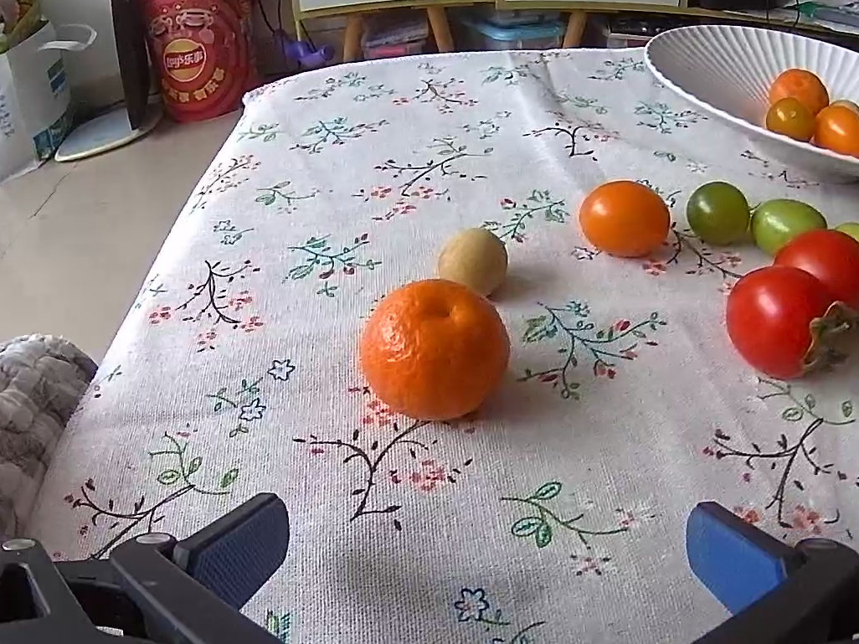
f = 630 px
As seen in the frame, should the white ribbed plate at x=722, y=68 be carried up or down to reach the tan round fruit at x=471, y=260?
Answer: down
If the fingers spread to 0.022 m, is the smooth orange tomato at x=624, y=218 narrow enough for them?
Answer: nope
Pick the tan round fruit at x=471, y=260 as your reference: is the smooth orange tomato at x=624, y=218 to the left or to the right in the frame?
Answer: right
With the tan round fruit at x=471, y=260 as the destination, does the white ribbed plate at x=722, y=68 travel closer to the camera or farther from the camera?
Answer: closer
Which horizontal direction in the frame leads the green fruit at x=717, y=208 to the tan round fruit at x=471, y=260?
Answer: left
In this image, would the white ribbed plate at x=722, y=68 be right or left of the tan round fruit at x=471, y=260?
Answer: right
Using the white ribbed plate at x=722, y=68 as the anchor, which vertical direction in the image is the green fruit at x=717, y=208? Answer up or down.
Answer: down
